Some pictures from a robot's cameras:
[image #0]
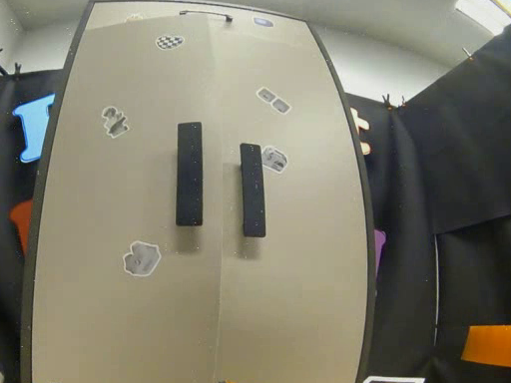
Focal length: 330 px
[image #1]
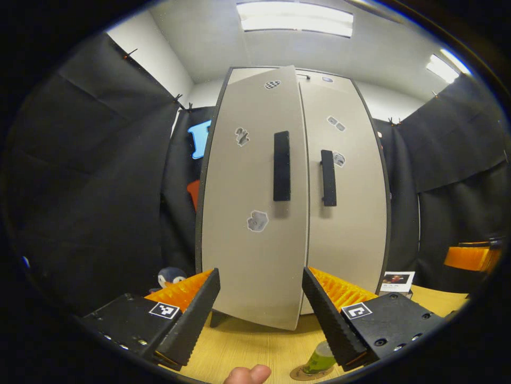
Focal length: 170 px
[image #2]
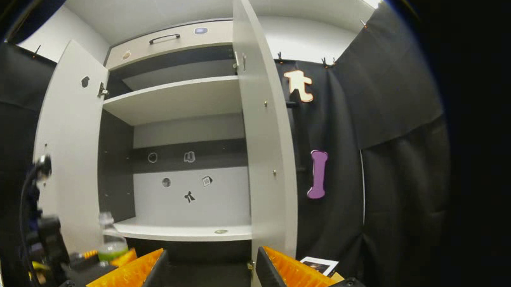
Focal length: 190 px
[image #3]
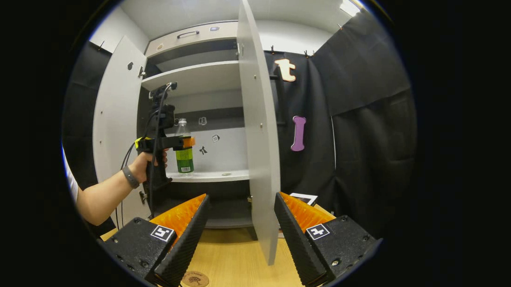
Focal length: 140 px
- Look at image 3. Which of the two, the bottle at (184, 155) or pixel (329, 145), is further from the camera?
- Pixel (329, 145) is deeper.
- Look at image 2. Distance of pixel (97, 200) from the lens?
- 15.7 inches.
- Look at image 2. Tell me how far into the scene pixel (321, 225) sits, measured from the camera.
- 36.3 inches or so.
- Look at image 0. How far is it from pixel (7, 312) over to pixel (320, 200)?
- 41.5 inches
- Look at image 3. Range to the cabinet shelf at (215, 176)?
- Approximately 18.5 inches.
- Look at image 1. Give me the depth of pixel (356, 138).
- Maybe 16.4 inches.
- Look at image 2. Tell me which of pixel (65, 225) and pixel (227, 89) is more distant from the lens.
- Pixel (227, 89).
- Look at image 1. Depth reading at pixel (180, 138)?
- Pixel (180, 138) sits about 49.3 inches away.
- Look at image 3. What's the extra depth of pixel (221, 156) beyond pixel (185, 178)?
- That's about 10.5 inches.
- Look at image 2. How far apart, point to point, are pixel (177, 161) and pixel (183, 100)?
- Around 11.1 inches, point to point.
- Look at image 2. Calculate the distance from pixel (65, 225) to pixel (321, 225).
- Around 43.9 inches.
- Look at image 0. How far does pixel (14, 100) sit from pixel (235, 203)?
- roughly 53.7 inches
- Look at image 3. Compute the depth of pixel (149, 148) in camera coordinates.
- Maybe 10.1 inches.
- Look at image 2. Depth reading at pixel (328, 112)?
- That's 42.6 inches.
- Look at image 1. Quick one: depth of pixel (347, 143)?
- Looks like 16.2 inches.
